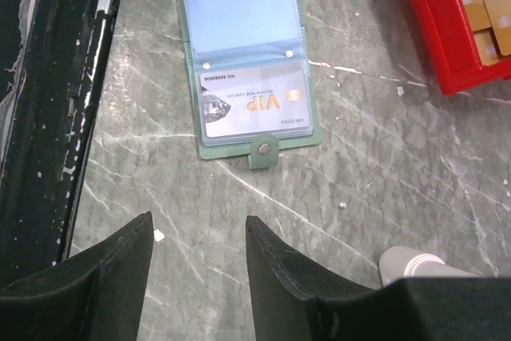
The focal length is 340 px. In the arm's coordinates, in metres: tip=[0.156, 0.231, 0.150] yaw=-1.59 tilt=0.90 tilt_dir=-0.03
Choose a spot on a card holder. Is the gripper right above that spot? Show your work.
Card holder: at (244, 33)
Spot straight below the gripper: (203, 207)
Gap right in the image ≈ 0.034 m
Gap up in the image ≈ 0.146 m
Image right, in the arm's axes = (cos(yaw), sin(yaw)) = (cos(-1.59), sin(-1.59)) = (-0.019, -1.000)
Image up, in the arm's axes = (-sin(yaw), cos(yaw)) = (1.000, -0.019)
Move = gap right × image right + gap up × image up = 0.034 × (-0.019, -1.000) + 0.146 × (1.000, -0.019) = (0.145, -0.037) m
Goal = tip + move = (0.156, 0.231) + (0.145, -0.037) = (0.301, 0.194) m
Length of the move = √(0.145² + (-0.037)²) = 0.150 m
Lined up (within 0.02 m)? 0.150 ≥ 0.02, so no
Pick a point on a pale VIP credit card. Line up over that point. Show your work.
Pale VIP credit card: at (253, 100)
Spot straight below the gripper: (203, 207)
Gap right in the image ≈ 0.041 m
Gap up in the image ≈ 0.089 m
Image right, in the arm's axes = (cos(yaw), sin(yaw)) = (cos(-1.59), sin(-1.59)) = (-0.019, -1.000)
Image up, in the arm's axes = (-sin(yaw), cos(yaw)) = (1.000, -0.019)
Move = gap right × image right + gap up × image up = 0.041 × (-0.019, -1.000) + 0.089 × (1.000, -0.019) = (0.088, -0.043) m
Goal = tip + move = (0.156, 0.231) + (0.088, -0.043) = (0.244, 0.188) m
Length of the move = √(0.088² + (-0.043)²) = 0.098 m
Lined up before the move (within 0.02 m)? 0.098 ≥ 0.02, so no
